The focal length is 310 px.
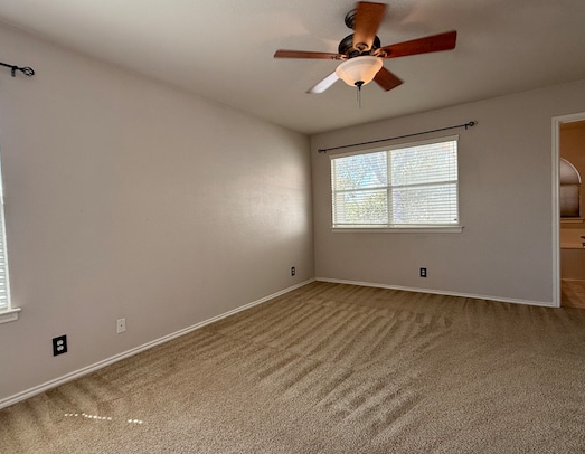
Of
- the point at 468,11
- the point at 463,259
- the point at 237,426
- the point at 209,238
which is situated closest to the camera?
the point at 237,426

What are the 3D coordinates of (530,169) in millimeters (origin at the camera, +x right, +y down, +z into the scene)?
(2672, -650, 3605)

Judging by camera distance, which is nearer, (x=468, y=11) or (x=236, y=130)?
(x=468, y=11)

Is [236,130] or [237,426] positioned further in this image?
[236,130]

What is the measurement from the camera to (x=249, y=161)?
3859 millimetres

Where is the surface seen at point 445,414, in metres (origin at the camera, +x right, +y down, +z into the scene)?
(0.86, 1.06, 1.80)

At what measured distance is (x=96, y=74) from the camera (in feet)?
7.78

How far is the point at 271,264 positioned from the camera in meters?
4.23

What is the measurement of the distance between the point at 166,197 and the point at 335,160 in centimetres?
285

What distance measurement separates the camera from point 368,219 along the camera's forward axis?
468cm

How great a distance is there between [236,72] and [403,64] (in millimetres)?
1451

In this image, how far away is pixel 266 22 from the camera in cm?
206

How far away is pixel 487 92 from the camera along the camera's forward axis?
3.54 m

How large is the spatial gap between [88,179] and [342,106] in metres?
2.82

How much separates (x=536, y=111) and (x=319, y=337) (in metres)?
3.42

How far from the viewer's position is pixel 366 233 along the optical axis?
185 inches

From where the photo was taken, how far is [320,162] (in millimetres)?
5028

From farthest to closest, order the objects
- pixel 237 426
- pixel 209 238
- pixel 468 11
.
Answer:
pixel 209 238 → pixel 468 11 → pixel 237 426

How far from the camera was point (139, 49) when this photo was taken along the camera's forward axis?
7.57ft

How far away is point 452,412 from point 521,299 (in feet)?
8.62

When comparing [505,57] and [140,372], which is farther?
[505,57]

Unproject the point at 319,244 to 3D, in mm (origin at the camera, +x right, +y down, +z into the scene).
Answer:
(429, 285, 5145)

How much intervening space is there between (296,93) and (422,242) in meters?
2.56
